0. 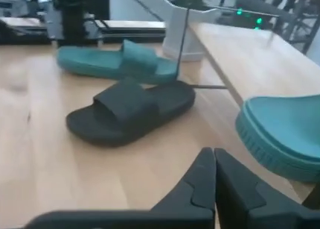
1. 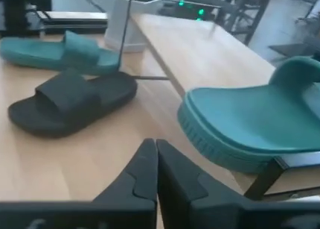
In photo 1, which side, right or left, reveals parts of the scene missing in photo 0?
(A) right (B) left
(A)
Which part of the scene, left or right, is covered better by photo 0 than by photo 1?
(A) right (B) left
(B)
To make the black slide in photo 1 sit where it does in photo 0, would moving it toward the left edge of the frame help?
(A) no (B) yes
(A)
